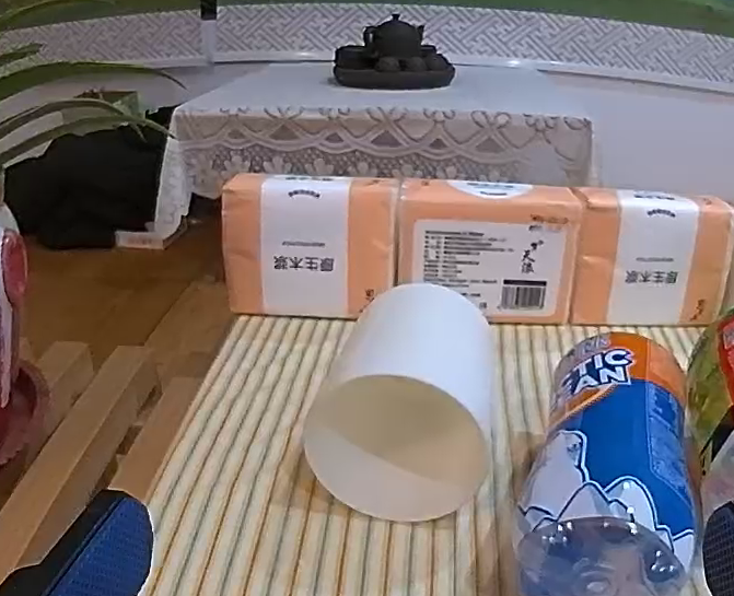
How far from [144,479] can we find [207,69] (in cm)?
162.5

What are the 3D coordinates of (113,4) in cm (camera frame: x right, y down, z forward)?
(-72.9, -81.6, 167.1)

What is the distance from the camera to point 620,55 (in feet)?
5.36

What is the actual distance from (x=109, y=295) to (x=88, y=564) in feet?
3.92

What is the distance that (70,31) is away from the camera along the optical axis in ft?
5.60

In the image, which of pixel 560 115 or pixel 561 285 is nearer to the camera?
pixel 561 285

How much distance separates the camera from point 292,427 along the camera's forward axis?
33.5 cm

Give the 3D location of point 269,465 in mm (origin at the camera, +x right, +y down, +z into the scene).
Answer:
(-47, 79, 310)

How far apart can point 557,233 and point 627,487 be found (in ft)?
0.77

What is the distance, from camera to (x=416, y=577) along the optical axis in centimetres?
24.7

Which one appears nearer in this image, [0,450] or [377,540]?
[377,540]

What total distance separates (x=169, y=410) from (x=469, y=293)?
0.20 meters

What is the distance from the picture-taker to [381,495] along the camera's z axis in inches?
10.78

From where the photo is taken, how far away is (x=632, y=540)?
19.0 cm

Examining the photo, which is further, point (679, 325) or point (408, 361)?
point (679, 325)

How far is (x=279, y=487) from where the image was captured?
0.967ft

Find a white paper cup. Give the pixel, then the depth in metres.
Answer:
[410,412], 0.254 metres

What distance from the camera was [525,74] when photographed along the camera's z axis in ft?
5.05

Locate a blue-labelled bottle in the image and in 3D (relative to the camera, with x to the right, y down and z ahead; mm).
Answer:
[613,483], at (78, 60, 200)
